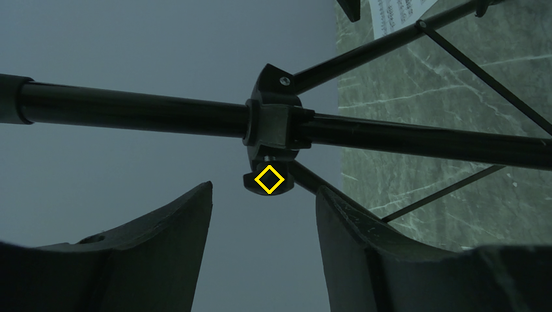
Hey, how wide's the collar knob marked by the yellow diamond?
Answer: 1.8 cm
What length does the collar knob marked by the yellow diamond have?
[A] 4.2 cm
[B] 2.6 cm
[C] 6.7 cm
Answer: B
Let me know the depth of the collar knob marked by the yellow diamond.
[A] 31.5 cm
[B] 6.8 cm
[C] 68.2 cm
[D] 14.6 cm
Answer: D
